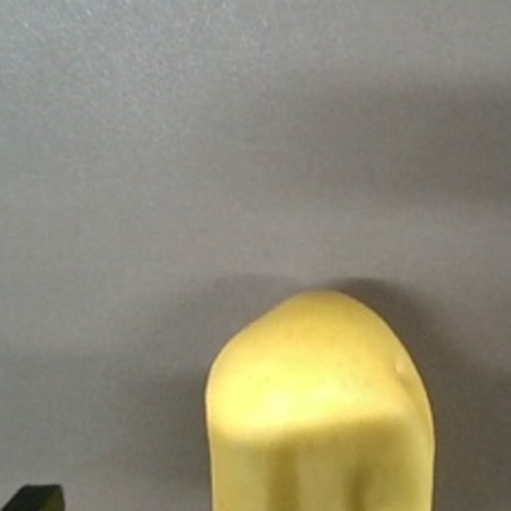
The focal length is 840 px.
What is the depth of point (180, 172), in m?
0.210
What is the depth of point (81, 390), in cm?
22.0
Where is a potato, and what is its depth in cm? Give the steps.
Location: (319, 503)
Edges: (213, 498), (434, 488)
Apparent size = √((434 - 213)² + (498 - 488)²) = 221 px
Physical size ≈ 4.7 cm
Distance = focal length · physical size / apparent size = 840 · 4.7 / 221 = 17.9 cm
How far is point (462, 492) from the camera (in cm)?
21.9
